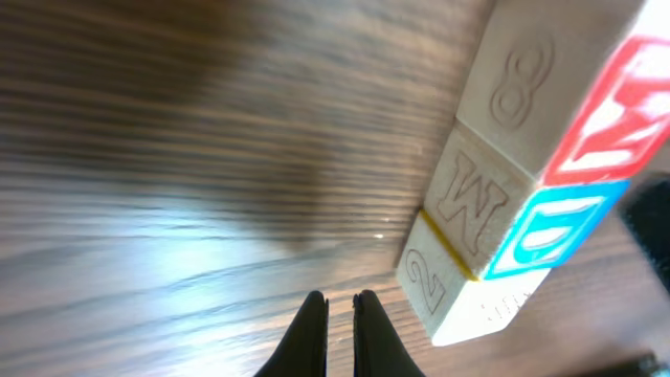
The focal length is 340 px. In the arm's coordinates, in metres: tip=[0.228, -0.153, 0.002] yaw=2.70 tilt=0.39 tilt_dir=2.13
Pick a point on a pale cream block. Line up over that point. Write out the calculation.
Pale cream block: pixel (550, 40)
Spot straight below the gripper: (317, 267)
Gap right in the image ≈ 0.040 m
Gap up in the image ≈ 0.069 m
Image right, in the arm's axes = (cos(yaw), sin(yaw)) = (cos(2.70), sin(2.70)) = (-0.904, 0.427)
Image up, in the arm's axes = (-sin(yaw), cos(yaw)) = (-0.427, -0.904)
Move = gap right × image right + gap up × image up = 0.040 × (-0.904, 0.427) + 0.069 × (-0.427, -0.904) = (-0.066, -0.045) m
Target = tip + move = (0.228, -0.153) + (-0.066, -0.045) = (0.162, -0.198) m
Distance to move = √((-0.066)² + (-0.045)²) = 0.080 m
Lined up already (within 0.02 m)? 0.080 ≥ 0.02, so no
